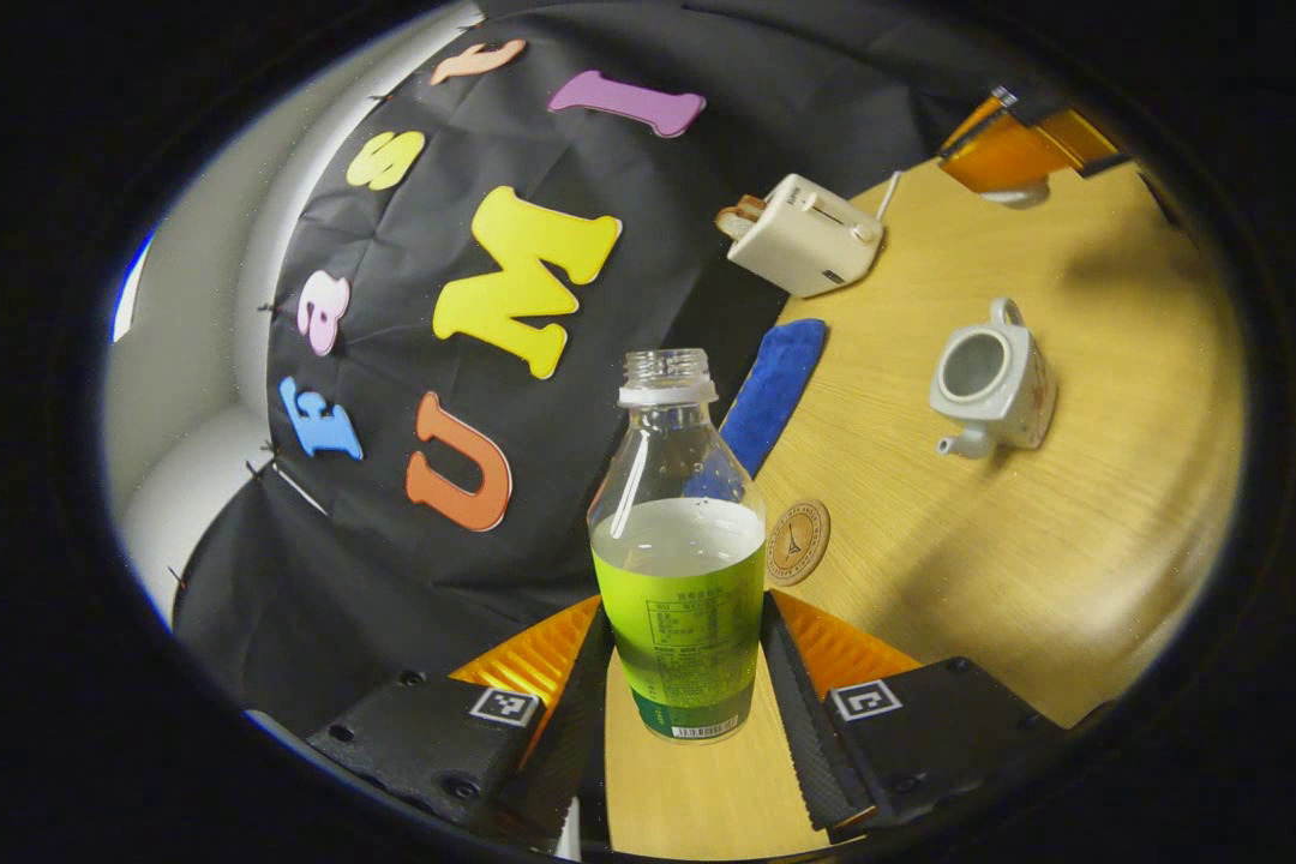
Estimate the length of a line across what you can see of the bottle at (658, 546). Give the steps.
True size: about 4.9 cm
Edges: (592, 546), (763, 546)
Size in pixels = 763 - 592 = 171 px
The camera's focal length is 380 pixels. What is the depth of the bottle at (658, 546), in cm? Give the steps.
Depth = focal length * true size / size in pixels = 380 * 4.9 / 171 = 10.9 cm
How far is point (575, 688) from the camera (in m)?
0.075
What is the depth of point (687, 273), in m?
0.572
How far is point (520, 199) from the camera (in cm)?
51.1
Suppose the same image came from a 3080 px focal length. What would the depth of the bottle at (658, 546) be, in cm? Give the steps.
Depth = focal length * true size / size in pixels = 3080 * 4.9 / 171 = 88.3 cm
